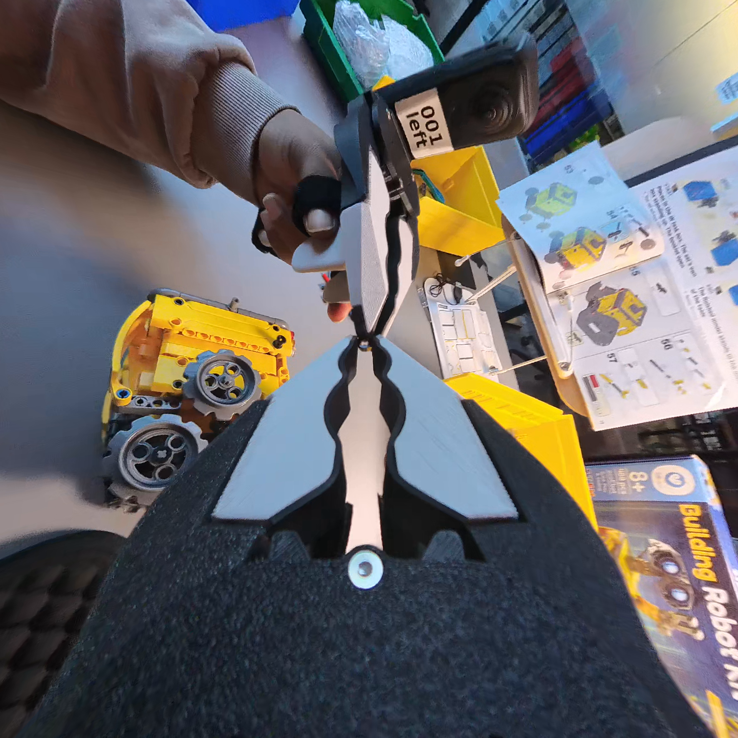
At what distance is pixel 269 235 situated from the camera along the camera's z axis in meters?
0.222

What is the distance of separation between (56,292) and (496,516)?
327 millimetres

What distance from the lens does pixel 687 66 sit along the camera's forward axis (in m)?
2.853

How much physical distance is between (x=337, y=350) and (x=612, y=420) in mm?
398

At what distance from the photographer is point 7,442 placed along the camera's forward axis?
0.198 m

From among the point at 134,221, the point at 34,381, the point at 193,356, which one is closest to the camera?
the point at 193,356

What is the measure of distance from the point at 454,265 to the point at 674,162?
326mm

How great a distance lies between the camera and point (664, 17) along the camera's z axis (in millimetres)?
2972

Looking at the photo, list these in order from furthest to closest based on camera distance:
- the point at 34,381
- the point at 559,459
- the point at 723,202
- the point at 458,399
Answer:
the point at 559,459
the point at 723,202
the point at 34,381
the point at 458,399

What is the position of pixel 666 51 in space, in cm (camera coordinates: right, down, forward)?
(284.9, -303.7, 296.3)

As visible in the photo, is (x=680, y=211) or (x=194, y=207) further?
(x=680, y=211)

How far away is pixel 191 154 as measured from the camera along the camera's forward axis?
9.11 inches

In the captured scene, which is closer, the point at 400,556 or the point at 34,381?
the point at 34,381

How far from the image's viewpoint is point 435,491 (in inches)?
2.69

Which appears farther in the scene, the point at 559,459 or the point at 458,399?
the point at 559,459

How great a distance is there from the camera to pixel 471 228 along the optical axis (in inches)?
21.35

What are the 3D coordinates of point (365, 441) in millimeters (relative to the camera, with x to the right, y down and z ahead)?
(-4, 87, 372)

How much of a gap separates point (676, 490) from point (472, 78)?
1.884 ft

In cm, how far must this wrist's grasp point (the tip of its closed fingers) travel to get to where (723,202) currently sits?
48.4

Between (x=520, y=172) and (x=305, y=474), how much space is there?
4.839 m

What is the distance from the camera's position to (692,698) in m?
0.354

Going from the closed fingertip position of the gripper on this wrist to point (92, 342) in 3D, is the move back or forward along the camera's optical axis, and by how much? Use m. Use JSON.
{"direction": "forward", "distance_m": 0.087}

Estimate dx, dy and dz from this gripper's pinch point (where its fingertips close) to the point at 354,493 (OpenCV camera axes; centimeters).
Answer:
(-1.6, 15.2, 18.9)

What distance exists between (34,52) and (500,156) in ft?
14.352

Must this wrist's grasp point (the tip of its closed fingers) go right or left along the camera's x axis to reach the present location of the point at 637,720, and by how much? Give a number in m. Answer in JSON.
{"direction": "right", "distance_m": 0.033}

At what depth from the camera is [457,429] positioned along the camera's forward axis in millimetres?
85

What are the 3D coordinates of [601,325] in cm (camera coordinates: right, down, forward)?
(29.2, -5.5, 38.9)
